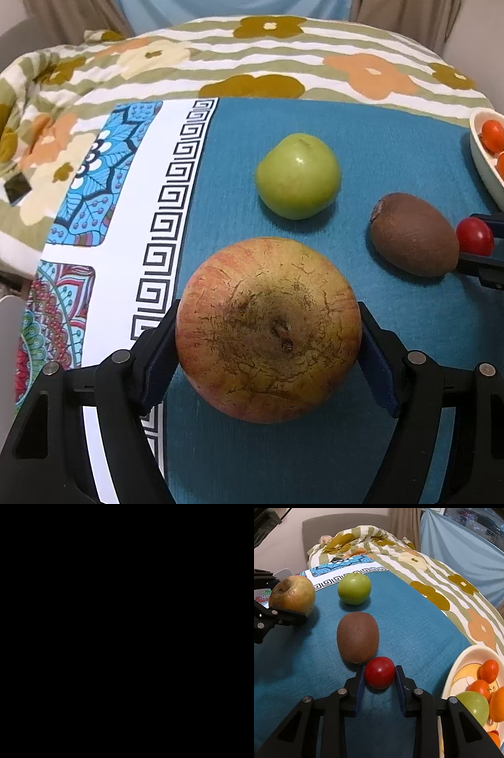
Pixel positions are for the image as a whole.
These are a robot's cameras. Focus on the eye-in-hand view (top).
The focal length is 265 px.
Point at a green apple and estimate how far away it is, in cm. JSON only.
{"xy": [297, 181], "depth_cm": 14.2}
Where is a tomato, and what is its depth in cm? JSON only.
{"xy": [473, 236], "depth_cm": 13.7}
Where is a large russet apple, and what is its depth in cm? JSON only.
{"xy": [267, 329], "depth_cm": 7.6}
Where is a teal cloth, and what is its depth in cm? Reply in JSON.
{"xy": [251, 458], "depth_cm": 10.5}
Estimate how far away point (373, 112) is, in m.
0.24
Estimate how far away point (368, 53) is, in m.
0.68
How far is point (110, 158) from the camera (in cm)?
20.5
